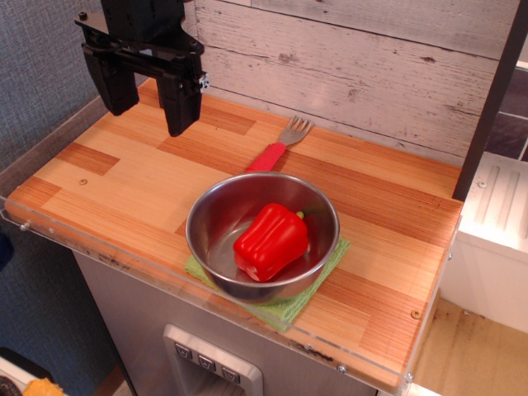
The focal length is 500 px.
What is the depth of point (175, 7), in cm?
32.2
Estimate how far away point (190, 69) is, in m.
0.310
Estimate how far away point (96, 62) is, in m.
0.336
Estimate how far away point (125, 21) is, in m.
0.302
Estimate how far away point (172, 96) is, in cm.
31.7
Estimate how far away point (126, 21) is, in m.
0.301
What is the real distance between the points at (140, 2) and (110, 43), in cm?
6.0
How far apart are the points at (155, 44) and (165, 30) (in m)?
0.020
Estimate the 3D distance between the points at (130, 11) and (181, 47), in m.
0.035
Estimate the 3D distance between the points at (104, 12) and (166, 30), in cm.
3.8
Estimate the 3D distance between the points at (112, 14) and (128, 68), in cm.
4.2
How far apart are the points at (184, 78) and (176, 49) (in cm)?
2.0
